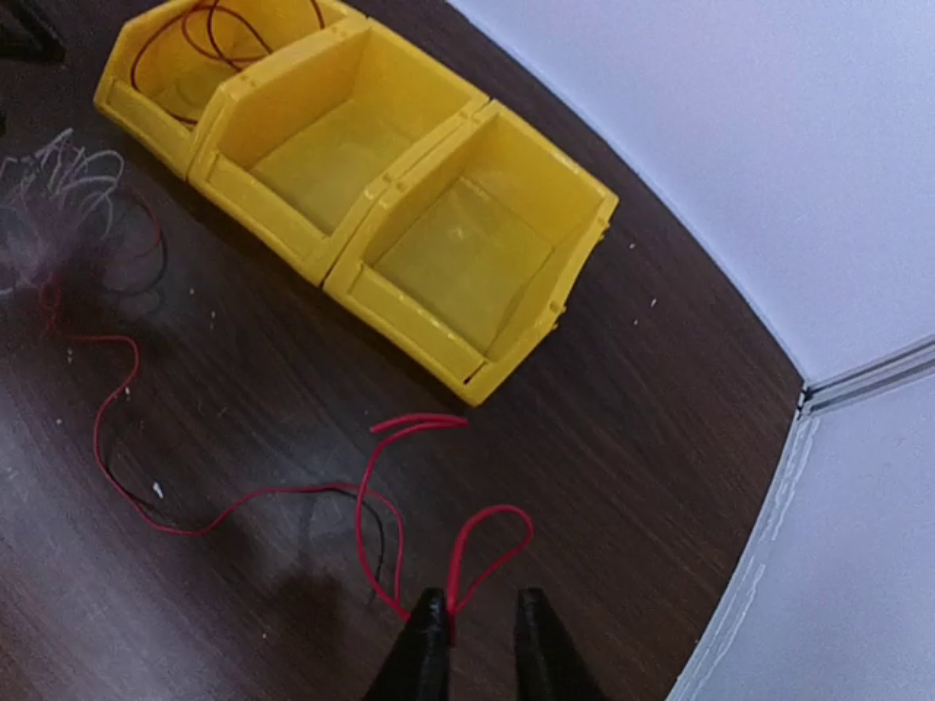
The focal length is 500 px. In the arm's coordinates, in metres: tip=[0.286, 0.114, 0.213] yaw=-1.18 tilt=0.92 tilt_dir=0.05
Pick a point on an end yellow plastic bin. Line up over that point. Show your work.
End yellow plastic bin: at (465, 259)
Where the gripper would land: (346, 579)
Gap right in the image ≈ 0.070 m
Gap up in the image ≈ 0.224 m
Image right, in the arm's axes = (cos(yaw), sin(yaw)) = (cos(-1.18), sin(-1.18)) = (0.381, -0.925)
Image up, in the arm's axes = (-sin(yaw), cos(yaw)) = (0.925, 0.381)
Move = gap right * image right + gap up * image up = 0.070 * (0.381, -0.925) + 0.224 * (0.925, 0.381) = (0.234, 0.021) m
Goal = tip + move = (0.286, 0.114) + (0.234, 0.021) = (0.520, 0.135) m
Distance to move = sqrt(0.234^2 + 0.021^2) = 0.235 m
Lined up to begin with (within 0.02 m)? 0.235 >= 0.02, so no
